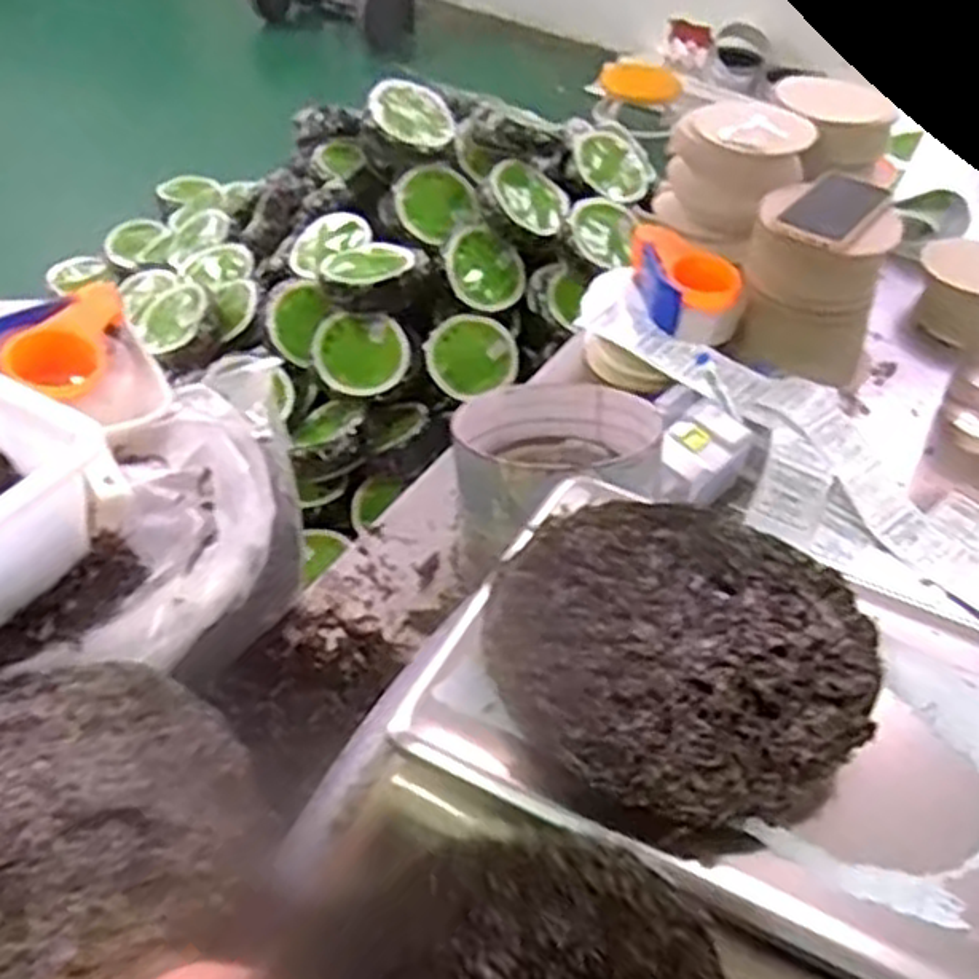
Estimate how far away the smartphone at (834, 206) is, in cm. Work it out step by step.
Edge pixels: (777, 220), (890, 193)
Actual span parallel to the image plane ~ 12.8 cm
Span in the image = sqrt((890 - 777)**2 + (220 - 193)**2) = 116 px
Focal length ~ 1020 px
Distance from the camera = focal length * actual span / span in the image = 1020 * 12.8 / 116 = 112.6 cm
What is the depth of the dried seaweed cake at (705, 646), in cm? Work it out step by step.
Edge pixels: (485, 664), (882, 664)
Actual span parallel to the image plane ~ 21.0 cm
Span in the image = 882 - 485 = 397 px
Distance from the camera = focal length * actual span / span in the image = 1020 * 21.0 / 397 = 54.0 cm
